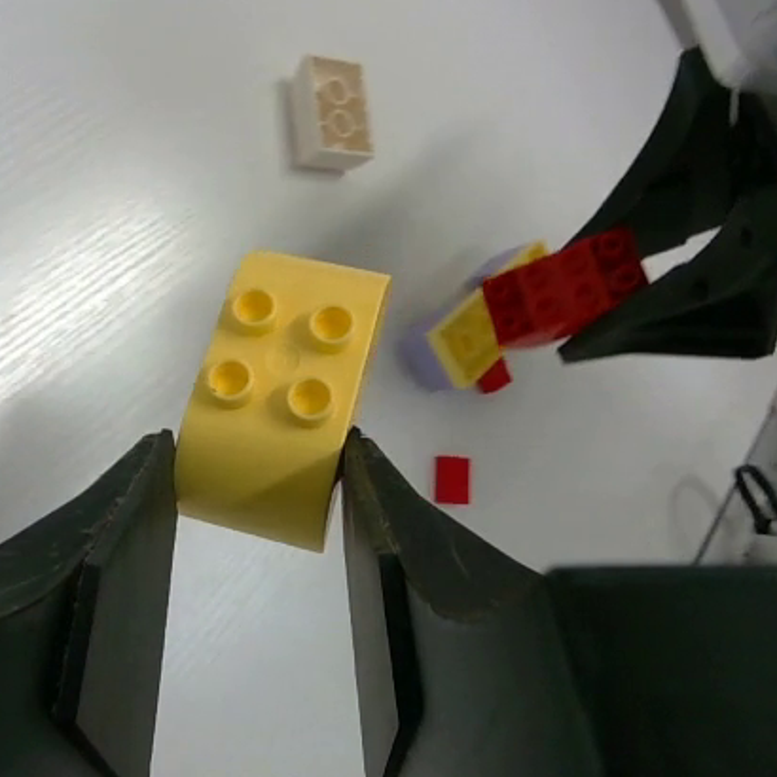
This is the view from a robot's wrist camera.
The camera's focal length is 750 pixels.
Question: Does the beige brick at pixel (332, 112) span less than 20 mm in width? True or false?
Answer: False.

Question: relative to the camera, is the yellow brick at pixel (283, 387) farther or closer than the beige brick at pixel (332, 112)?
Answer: Closer.

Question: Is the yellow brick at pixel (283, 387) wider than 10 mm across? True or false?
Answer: True.

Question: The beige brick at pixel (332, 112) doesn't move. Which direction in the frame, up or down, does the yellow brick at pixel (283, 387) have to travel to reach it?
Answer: Up.

